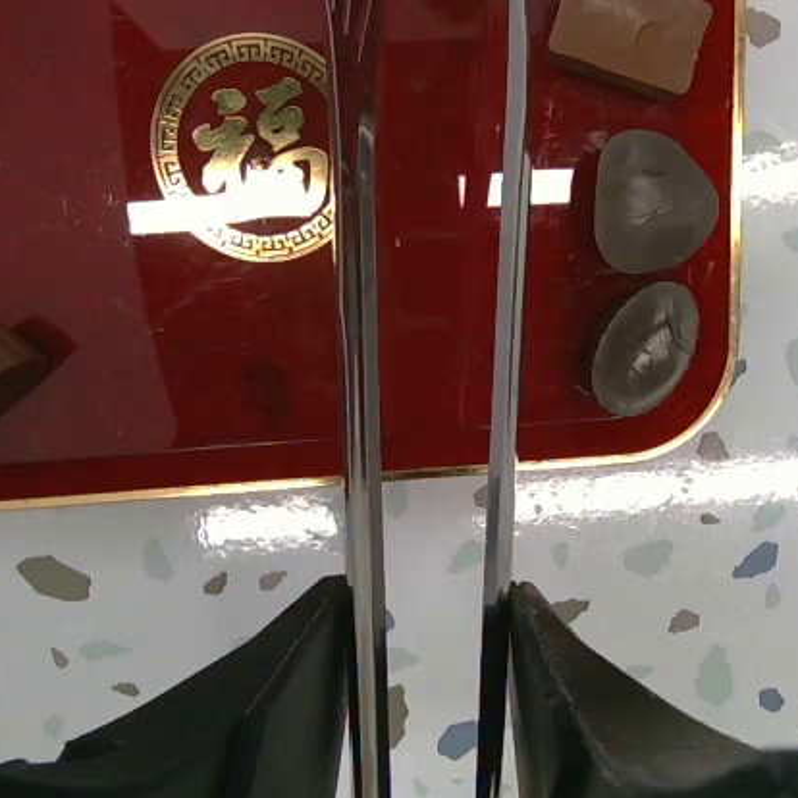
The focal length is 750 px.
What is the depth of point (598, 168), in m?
0.183
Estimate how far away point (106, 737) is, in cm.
7.4
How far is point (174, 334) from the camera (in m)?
0.203
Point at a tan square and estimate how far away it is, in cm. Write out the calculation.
Location: (638, 43)
Edges: (550, 47), (698, 47)
Apparent span = 698 - 550 = 148 px
Real span ~ 3.6 cm
Depth = focal length * real span / apparent span = 750 * 3.6 / 148 = 18.2 cm
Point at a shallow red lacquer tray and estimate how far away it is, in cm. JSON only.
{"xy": [0, 168], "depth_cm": 19.0}
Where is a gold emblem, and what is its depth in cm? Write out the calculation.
Location: (249, 187)
Edges: (152, 154), (304, 144)
Apparent span = sqrt((304 - 152)**2 + (154 - 144)**2) = 152 px
Real span ~ 3.9 cm
Depth = focal length * real span / apparent span = 750 * 3.9 / 152 = 19.2 cm
